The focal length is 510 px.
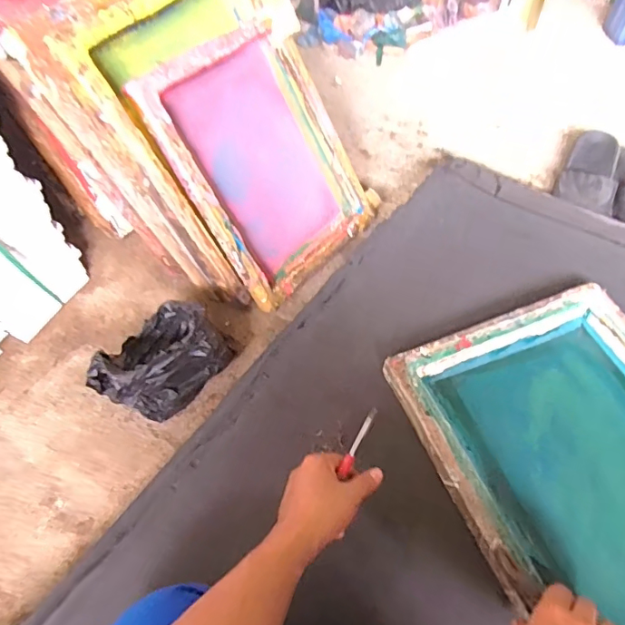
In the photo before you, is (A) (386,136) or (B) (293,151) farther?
(A) (386,136)

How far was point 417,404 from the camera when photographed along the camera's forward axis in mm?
667

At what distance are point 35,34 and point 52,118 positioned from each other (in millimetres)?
133

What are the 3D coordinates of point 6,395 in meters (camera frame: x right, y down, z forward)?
(-0.465, 0.127, 0.782)

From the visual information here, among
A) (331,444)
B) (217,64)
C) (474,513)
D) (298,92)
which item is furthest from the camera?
(298,92)

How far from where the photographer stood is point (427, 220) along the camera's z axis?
87.3 cm

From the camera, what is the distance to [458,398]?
70.5 centimetres

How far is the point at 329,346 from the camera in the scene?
0.733 metres

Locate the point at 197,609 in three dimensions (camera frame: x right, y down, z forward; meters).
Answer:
(-0.091, 0.235, 0.407)

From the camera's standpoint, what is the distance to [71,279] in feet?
2.947

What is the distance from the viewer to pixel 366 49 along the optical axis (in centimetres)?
124.4

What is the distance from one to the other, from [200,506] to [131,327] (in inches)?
14.25

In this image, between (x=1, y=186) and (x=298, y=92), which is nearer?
(x=1, y=186)

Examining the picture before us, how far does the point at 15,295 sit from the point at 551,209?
92.2 centimetres

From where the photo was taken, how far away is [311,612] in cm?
57.9

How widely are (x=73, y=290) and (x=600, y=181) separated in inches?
37.93

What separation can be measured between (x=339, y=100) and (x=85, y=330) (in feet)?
2.478

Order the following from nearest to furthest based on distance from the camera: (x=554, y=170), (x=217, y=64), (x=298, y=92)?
(x=217, y=64) < (x=298, y=92) < (x=554, y=170)

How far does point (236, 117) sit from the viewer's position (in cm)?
79.3

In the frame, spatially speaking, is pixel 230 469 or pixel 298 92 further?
pixel 298 92

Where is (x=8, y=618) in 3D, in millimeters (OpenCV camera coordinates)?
(-370, 372, 627)

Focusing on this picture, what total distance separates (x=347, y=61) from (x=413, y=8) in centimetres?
22.7

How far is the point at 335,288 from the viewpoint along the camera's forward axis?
0.783 metres
